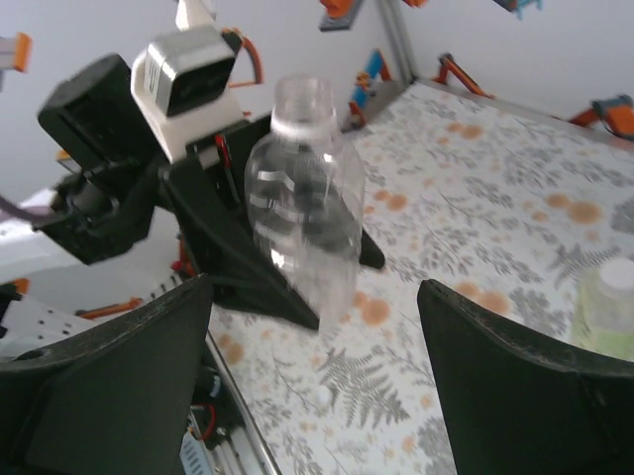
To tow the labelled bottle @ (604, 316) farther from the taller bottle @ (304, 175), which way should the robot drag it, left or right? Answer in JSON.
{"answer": "right"}
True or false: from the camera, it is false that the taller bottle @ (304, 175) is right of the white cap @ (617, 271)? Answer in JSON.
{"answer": "true"}
